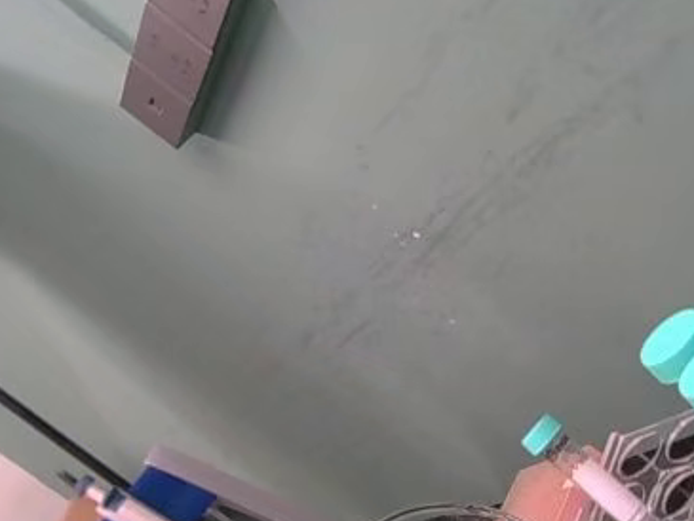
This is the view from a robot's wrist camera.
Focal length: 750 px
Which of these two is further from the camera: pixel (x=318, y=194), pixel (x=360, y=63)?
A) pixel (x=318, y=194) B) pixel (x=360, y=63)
A
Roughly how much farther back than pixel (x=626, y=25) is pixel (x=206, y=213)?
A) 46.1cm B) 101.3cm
A
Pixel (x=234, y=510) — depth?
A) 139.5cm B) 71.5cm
B
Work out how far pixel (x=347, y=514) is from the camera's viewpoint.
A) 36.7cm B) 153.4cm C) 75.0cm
B
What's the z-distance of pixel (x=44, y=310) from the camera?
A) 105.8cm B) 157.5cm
B
